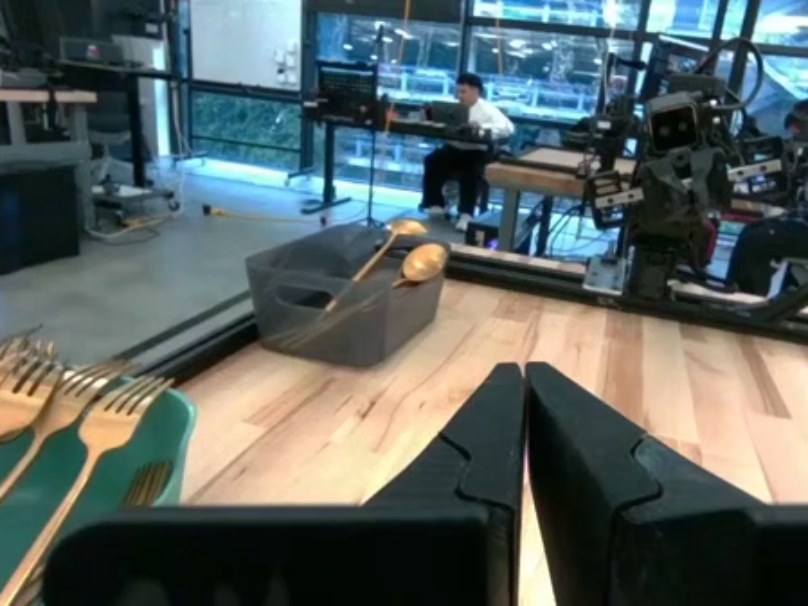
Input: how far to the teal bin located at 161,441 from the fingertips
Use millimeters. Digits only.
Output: 258
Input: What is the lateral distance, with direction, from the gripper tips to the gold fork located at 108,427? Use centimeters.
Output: 18.1 left
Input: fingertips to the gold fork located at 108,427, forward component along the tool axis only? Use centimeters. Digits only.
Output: 13.8
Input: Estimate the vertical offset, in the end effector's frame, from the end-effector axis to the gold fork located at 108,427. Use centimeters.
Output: 10.0 down
